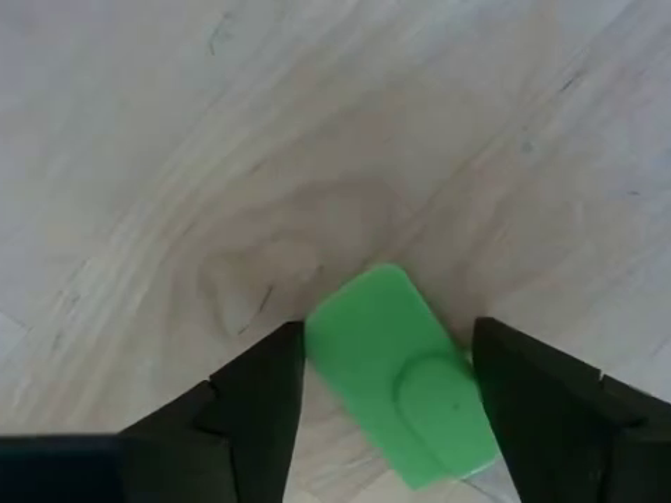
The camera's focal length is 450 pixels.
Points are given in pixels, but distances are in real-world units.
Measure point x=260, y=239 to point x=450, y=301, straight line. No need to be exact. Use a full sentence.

From point x=260, y=239 to point x=450, y=301 it is 4 cm.

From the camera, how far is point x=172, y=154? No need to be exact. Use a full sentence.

Measured from the camera, point x=172, y=154 is 9 cm away.

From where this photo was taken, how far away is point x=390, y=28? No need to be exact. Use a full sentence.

Point x=390, y=28 has a depth from the camera of 8 cm.

